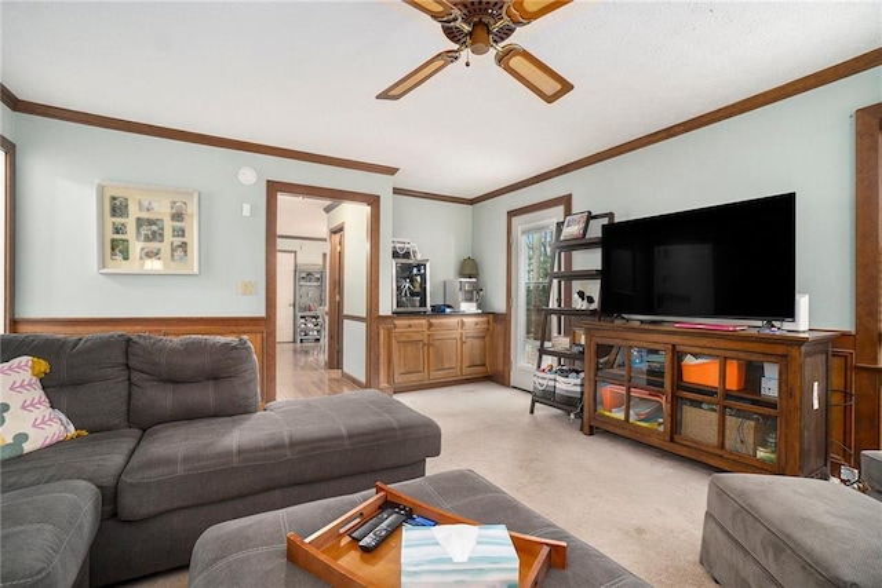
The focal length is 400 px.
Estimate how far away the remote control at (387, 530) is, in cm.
110.6
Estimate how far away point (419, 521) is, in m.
1.15
